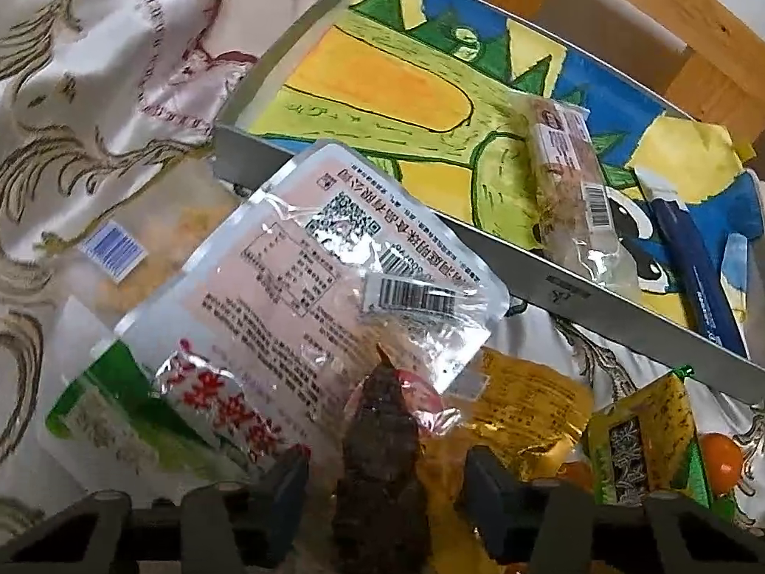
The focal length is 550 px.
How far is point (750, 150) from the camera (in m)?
0.368
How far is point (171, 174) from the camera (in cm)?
19.2
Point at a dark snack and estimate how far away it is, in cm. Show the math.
Pixel: (381, 502)
Endpoints: (337, 485), (418, 479)
Span in the image = √((418 - 337)² + (485 - 479)²) = 81 px
Actual span ≈ 2.2 cm
Distance from the camera = focal length × actual span / span in the image = 550 × 2.2 / 81 = 14.9 cm
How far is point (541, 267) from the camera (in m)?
0.245
